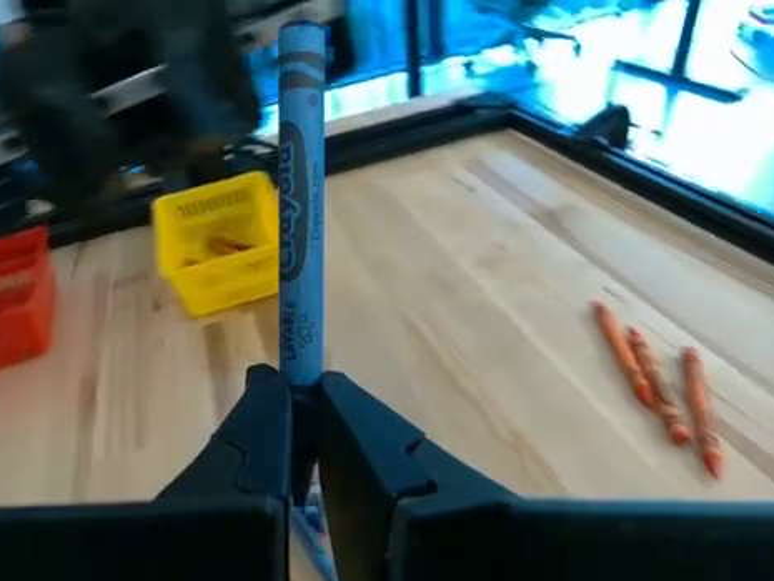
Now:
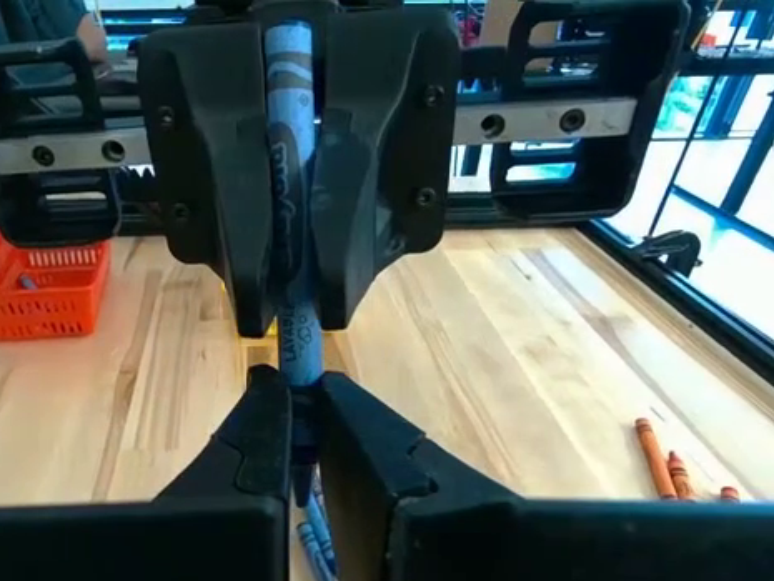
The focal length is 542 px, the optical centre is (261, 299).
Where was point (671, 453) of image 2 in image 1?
[630, 329]
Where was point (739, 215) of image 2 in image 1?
[688, 76]
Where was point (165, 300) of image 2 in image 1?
[117, 298]
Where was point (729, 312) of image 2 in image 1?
[668, 175]
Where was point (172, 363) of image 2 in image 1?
[131, 360]
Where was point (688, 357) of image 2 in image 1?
[636, 230]
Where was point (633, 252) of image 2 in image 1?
[568, 138]
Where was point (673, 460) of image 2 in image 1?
[632, 335]
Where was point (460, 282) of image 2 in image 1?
[405, 211]
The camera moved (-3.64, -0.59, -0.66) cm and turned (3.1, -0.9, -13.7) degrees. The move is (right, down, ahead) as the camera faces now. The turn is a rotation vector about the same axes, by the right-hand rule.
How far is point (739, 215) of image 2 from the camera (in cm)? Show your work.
Same point in image 1: (688, 76)
Lens distortion: small
With the camera's turn undone = (688, 76) rotated by (-3.1, 0.9, 13.7) degrees = (733, 214)
Disparity in x = 733 − 739 = -6 px, too small to triangulate
Estimated depth ≈ 275.5 cm
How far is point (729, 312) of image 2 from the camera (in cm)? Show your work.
Same point in image 1: (668, 175)
Lens distortion: small
With the camera's turn undone = (668, 175) rotated by (-3.1, 0.9, 13.7) degrees = (693, 305)
Disparity in x = 693 − 729 = -36 px
Pixels from centre = 693 − 261 = 432 px
Depth = (focal length × move right − pixels from centre × move ahead) / disparity = (542 × (-3.64) − 432 × (-0.66)) / (-36) = (-1972.88 − (-285.12)) / (-36) = -1687.76 / (-36) = 46.9 cm
